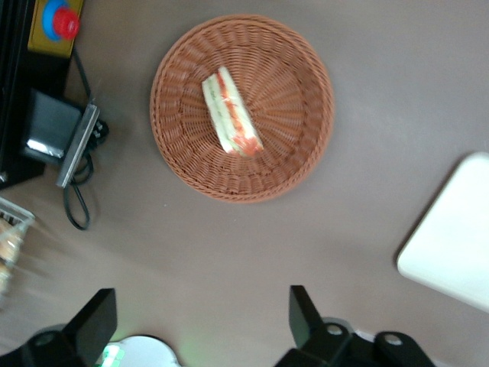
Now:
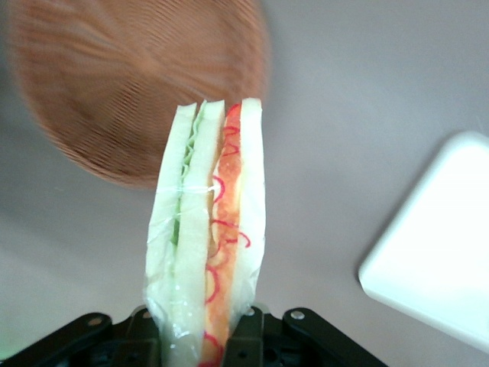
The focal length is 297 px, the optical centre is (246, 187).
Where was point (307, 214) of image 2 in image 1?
[354, 213]
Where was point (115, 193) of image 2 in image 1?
[207, 206]
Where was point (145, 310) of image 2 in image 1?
on the gripper
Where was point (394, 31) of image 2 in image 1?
[416, 78]
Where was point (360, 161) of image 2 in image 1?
[394, 172]
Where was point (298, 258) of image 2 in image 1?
[348, 247]
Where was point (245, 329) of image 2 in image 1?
on the gripper
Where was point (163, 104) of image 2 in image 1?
hidden
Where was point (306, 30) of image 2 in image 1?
[352, 80]
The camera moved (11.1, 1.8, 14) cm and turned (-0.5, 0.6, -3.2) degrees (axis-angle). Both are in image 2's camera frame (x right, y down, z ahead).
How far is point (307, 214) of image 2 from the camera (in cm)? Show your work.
Same point in image 1: (354, 213)
Lens distortion: small
Corrected for the turn = (354, 213) rotated by (0.5, -0.6, 3.2) degrees = (349, 216)
Parallax in x = 349 - 307 = 42 px
Pixels from centre = 349 - 246 = 103 px
Depth = (focal length * move right - pixels from centre * move ahead) / parallax = (297 * 11.1 - 103 * 14) / 42 = (3296.7 - 1442) / 42 = 1854.7 / 42 = 44.2 cm
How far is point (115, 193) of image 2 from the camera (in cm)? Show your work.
Same point in image 1: (207, 206)
Lens distortion: small
Corrected for the turn = (207, 206) rotated by (0.5, -0.6, 3.2) degrees = (203, 201)
Parallax in x = 203 - 115 = 88 px
Pixels from centre = 203 - 246 = -43 px
Depth = (focal length * move right - pixels from centre * move ahead) / parallax = (297 * 11.1 - (-43) * 14) / 88 = (3296.7 - (-602)) / 88 = 3898.7 / 88 = 44.3 cm
